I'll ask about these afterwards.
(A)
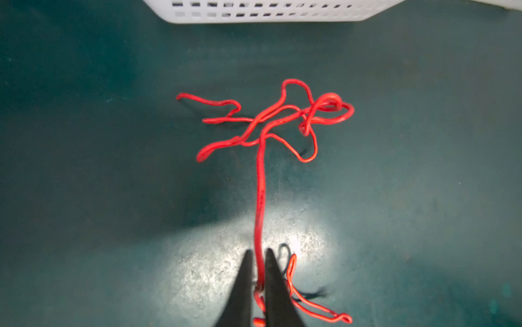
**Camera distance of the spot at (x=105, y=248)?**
approx. 13.3 centimeters

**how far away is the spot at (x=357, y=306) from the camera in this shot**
approx. 17.7 centimeters

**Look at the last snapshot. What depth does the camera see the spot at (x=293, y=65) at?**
approx. 16.8 centimeters

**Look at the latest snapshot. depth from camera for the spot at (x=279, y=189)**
approx. 16.3 centimeters

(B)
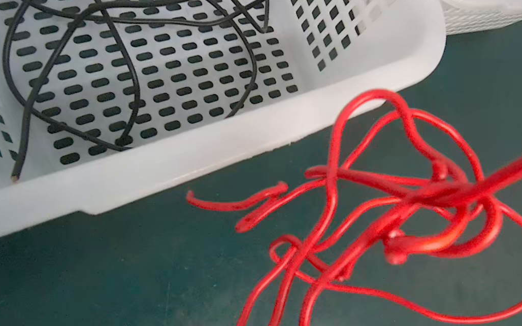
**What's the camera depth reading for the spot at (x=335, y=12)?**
approx. 25.1 centimeters

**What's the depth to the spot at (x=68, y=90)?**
approx. 23.4 centimeters

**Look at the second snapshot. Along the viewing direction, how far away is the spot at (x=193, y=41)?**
approx. 26.1 centimeters

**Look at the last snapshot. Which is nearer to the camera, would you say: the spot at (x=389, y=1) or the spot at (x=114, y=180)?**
the spot at (x=114, y=180)

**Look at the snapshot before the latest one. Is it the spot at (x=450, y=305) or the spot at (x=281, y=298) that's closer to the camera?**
the spot at (x=281, y=298)

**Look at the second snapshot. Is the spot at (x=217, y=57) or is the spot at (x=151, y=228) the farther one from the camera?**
the spot at (x=217, y=57)

